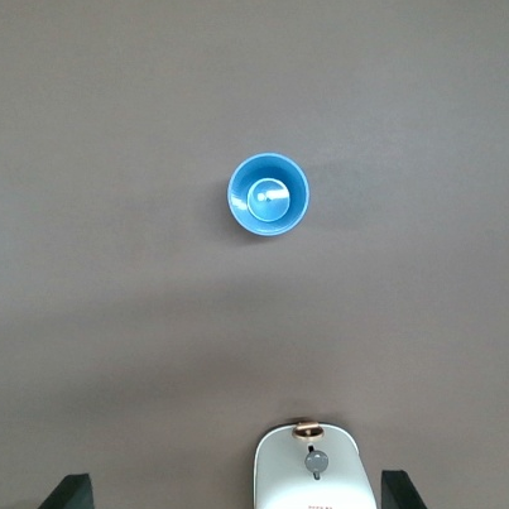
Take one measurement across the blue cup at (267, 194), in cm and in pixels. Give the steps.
Physical span ≈ 8.5 cm
Opposite edges: (239, 223), (296, 166)
Span in pixels = √((296 - 239)² + (223 - 166)²) = 81 px
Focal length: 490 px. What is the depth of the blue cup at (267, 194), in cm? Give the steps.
Depth = focal length · physical span / span in pixels = 490 · 8.5 / 81 = 51.4 cm
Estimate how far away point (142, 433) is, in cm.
65.2
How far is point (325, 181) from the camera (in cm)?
59.5
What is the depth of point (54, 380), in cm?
64.1
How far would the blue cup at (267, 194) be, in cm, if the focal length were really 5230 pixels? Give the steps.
Depth = focal length · physical span / span in pixels = 5230 · 8.5 / 81 = 548.8 cm
